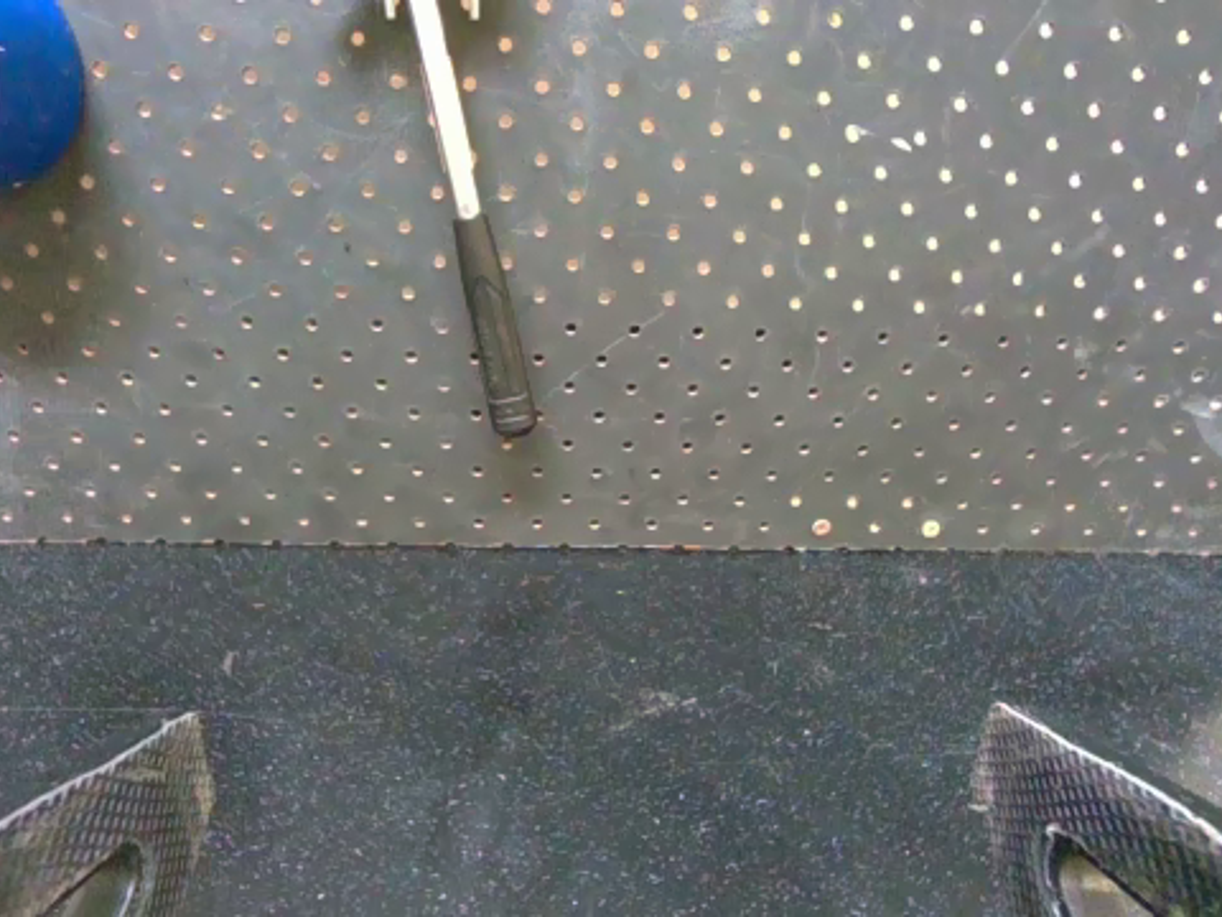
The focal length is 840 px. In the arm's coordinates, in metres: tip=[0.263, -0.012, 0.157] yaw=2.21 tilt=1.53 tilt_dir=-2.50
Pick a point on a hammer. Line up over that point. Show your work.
Hammer: pixel (472, 217)
Spot straight below the gripper: below the picture
Error right in the picture ≈ -0.050 m
Error up in the picture ≈ 0.241 m
Picture right, in the arm's axes = (cos(yaw), sin(yaw)) = (cos(2.21), sin(2.21)) = (-0.597, 0.803)
Picture up, in the arm's axes = (-sin(yaw), cos(yaw)) = (-0.803, -0.597)
Move = error right × picture right + error up × picture up = -0.050 × (-0.597, 0.803) + 0.241 × (-0.803, -0.597) = (-0.164, -0.184) m
Target = tip + move = (0.263, -0.012) + (-0.164, -0.184) = (0.099, -0.196) m
Length of the move = √((-0.164)² + (-0.184)²) = 0.246 m
Already lined up (within 0.02 m)? 0.246 ≥ 0.02, so no
